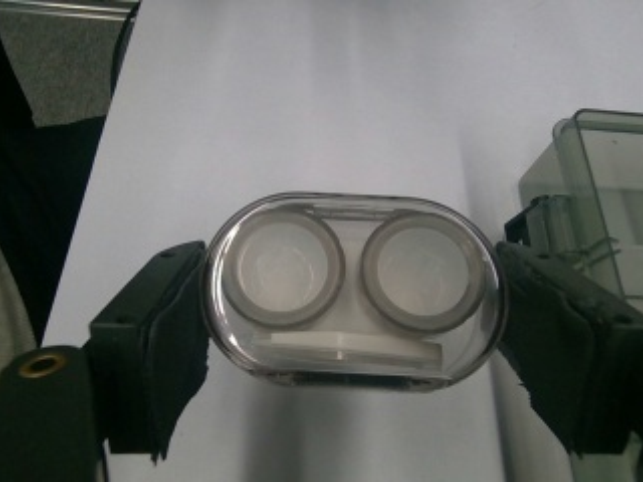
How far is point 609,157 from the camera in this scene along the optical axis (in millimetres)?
163

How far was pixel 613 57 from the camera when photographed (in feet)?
0.711

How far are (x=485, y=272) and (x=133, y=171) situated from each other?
0.141 metres

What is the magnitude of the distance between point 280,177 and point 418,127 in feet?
0.213

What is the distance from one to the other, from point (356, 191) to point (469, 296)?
98 mm

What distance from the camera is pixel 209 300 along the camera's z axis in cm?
8.2

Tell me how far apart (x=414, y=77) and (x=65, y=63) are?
3.726ft

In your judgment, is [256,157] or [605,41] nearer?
[256,157]

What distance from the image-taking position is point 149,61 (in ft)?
0.636

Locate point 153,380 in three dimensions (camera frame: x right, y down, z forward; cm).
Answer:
(-2.5, 2.1, 6.5)

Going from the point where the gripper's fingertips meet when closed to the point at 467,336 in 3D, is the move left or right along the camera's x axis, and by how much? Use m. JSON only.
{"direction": "right", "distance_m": 0.021}

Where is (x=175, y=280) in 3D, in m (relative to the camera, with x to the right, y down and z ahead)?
(-0.026, 0.007, 0.077)

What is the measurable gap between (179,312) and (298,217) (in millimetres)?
27

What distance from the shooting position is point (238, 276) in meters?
0.081

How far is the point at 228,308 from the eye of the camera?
0.269 ft

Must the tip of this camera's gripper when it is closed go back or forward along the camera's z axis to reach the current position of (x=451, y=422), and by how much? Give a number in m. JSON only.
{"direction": "forward", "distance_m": 0.029}

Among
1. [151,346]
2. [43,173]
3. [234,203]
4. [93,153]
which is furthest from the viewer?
[93,153]

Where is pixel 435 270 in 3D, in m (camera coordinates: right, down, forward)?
(0.021, 0.005, 0.082)

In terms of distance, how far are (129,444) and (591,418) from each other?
0.233ft

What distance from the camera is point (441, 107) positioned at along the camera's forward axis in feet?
0.640

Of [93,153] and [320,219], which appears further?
[93,153]

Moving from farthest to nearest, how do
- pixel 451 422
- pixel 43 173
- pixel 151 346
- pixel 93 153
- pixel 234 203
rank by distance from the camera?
pixel 93 153 → pixel 43 173 → pixel 234 203 → pixel 451 422 → pixel 151 346

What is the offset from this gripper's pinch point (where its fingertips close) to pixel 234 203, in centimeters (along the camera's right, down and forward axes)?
(-4.0, -2.1, 5.5)

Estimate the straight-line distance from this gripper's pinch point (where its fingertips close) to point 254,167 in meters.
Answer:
0.079

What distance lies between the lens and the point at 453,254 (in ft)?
0.272

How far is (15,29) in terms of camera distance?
1074 millimetres

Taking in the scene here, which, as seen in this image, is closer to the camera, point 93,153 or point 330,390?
point 330,390
